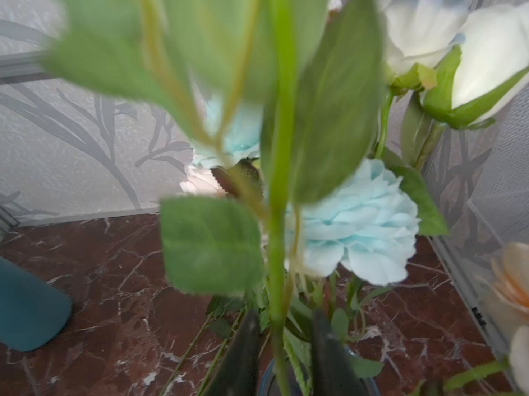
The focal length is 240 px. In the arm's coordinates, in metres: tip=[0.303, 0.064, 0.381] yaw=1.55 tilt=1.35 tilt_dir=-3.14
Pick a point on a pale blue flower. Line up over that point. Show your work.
Pale blue flower: pixel (360, 226)
Where the gripper would land: (278, 320)
Error right in the picture ~ 0.037 m
Error up in the picture ~ 0.029 m
Picture right, in the arm's axes = (cos(yaw), sin(yaw)) = (cos(1.55), sin(1.55)) = (0.021, 1.000)
Picture up, in the arm's axes = (-sin(yaw), cos(yaw)) = (-1.000, 0.021)
Move = error right * picture right + error up * picture up = 0.037 * (0.021, 1.000) + 0.029 * (-1.000, 0.021) = (-0.028, 0.038) m
Target = tip + move = (0.303, 0.064) + (-0.028, 0.038) = (0.275, 0.102) m
Length of the move = sqrt((-0.028)**2 + 0.038**2) = 0.047 m
Lined up to begin with (within 0.02 m)? 0.047 >= 0.02, so no
